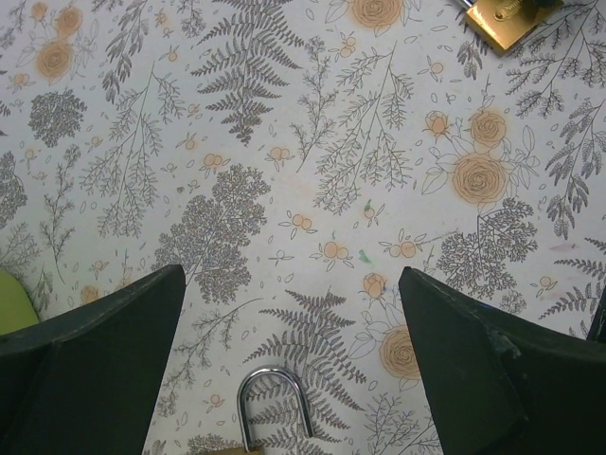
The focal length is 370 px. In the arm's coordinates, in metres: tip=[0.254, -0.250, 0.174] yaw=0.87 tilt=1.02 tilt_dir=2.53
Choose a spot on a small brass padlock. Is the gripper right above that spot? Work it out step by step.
Small brass padlock: pixel (280, 372)
Going straight down, the gripper lands at: (322, 279)
Gap right in the image ≈ -0.033 m
Gap up in the image ≈ -0.074 m
Image right, in the arm's axes = (cos(yaw), sin(yaw)) = (cos(0.87), sin(0.87)) = (0.645, 0.764)
Image up, in the arm's axes = (-sin(yaw), cos(yaw)) = (-0.764, 0.645)
Move = gap right × image right + gap up × image up = -0.033 × (0.645, 0.764) + (-0.074) × (-0.764, 0.645) = (0.035, -0.073) m
Goal = tip + move = (0.254, -0.250) + (0.035, -0.073) = (0.289, -0.323) m
Length of the move = √(0.035² + (-0.073)²) = 0.081 m
Lined up (within 0.02 m)? 0.081 ≥ 0.02, so no
